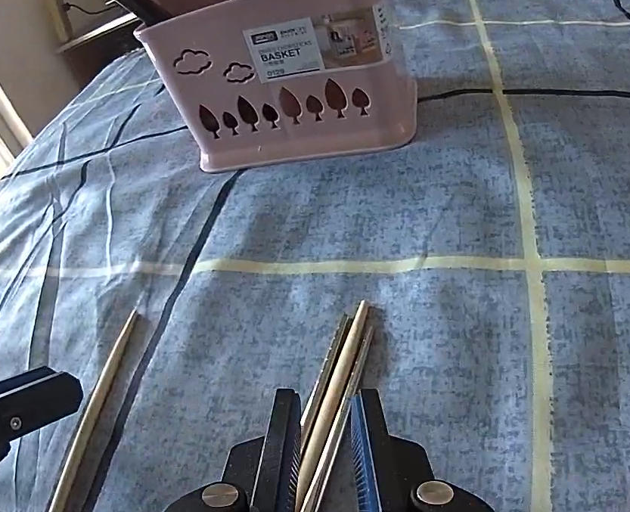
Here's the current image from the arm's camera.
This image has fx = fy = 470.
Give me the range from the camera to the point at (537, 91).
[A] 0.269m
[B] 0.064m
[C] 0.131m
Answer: [A]
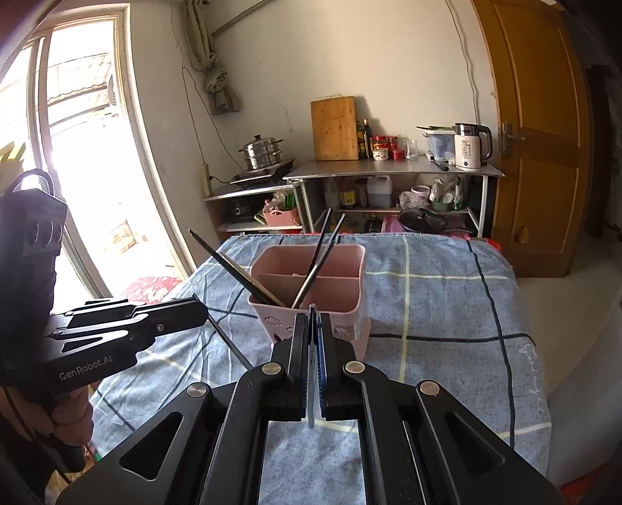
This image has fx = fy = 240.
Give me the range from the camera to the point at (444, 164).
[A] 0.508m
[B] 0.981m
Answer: [B]
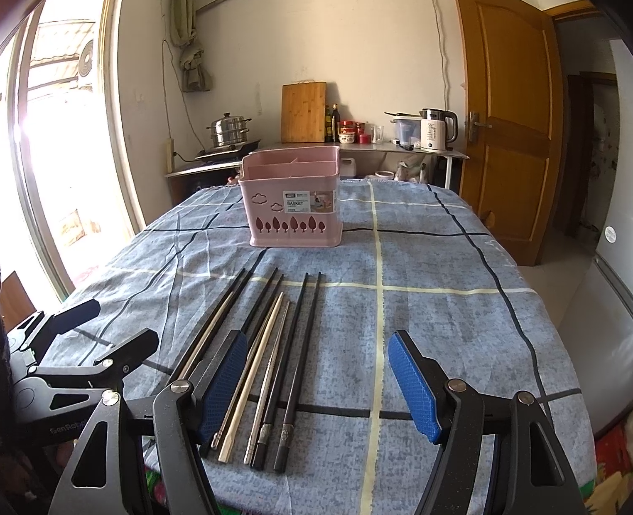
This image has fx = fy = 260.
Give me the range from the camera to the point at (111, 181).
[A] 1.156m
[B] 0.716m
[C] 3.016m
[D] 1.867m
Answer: [A]
